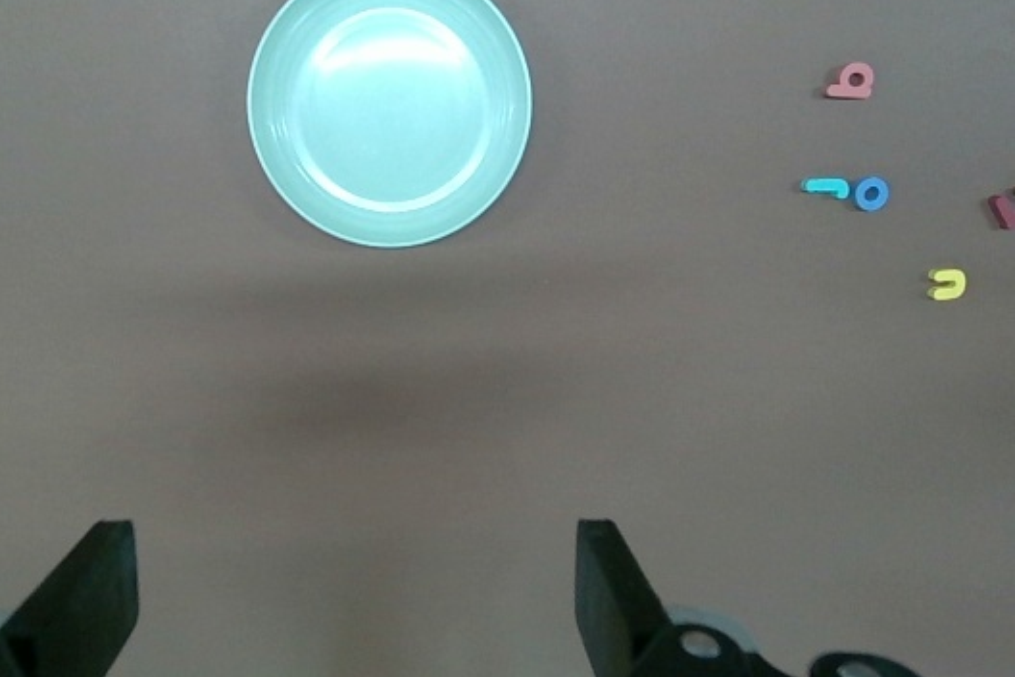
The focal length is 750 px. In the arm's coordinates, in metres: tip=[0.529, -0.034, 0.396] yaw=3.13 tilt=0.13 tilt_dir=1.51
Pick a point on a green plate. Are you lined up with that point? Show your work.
Green plate: at (389, 102)
Spot straight below the gripper: (394, 226)
Gap right in the image ≈ -0.002 m
Gap up in the image ≈ 0.087 m
Image right, in the arm's axes = (cos(yaw), sin(yaw)) = (cos(3.13), sin(3.13)) = (-1.000, 0.012)
Image up, in the arm's axes = (-sin(yaw), cos(yaw)) = (-0.012, -1.000)
Move = gap right × image right + gap up × image up = -0.002 × (-1.000, 0.012) + 0.087 × (-0.012, -1.000) = (0.001, -0.087) m
New position = tip + move = (0.529, -0.034) + (0.001, -0.087) = (0.530, -0.121) m
Length of the move = √(0.001² + (-0.087)²) = 0.087 m
Lined up (within 0.02 m)? 0.087 ≥ 0.02, so no
